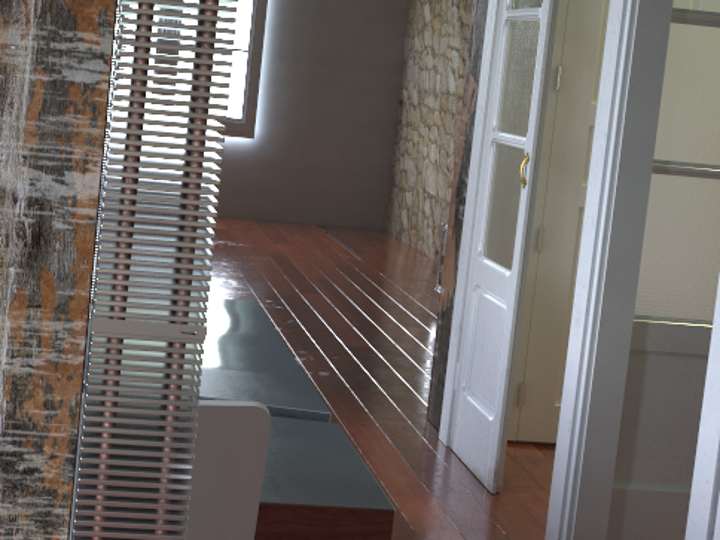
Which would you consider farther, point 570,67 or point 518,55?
point 570,67

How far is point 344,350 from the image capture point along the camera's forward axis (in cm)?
643

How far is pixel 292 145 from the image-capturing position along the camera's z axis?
1110 cm

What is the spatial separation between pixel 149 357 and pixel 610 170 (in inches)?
103

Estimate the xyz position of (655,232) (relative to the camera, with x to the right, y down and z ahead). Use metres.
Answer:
(0.84, -0.11, 3.89)

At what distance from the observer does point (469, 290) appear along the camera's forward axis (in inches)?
192

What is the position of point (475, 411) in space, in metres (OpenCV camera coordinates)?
(0.40, 0.49, 4.72)

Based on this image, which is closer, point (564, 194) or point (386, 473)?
point (386, 473)

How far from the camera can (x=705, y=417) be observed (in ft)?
10.1

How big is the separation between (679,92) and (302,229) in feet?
23.2

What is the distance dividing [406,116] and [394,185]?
2.00ft

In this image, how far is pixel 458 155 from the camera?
5174mm

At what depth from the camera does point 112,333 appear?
128 cm

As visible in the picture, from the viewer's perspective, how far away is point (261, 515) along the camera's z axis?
7.02ft

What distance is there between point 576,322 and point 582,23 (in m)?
1.52

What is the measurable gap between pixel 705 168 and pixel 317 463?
1.95 metres

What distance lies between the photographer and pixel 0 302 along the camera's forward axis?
4.19 ft

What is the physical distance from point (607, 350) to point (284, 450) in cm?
161

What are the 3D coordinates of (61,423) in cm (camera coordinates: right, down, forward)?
(-30, 15, 131)

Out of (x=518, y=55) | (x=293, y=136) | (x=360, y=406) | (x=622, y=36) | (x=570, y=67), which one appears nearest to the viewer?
(x=622, y=36)

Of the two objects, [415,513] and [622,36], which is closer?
[622,36]

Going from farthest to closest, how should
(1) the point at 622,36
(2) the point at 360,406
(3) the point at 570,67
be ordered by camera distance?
(2) the point at 360,406
(3) the point at 570,67
(1) the point at 622,36

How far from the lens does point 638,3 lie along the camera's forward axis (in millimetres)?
3646
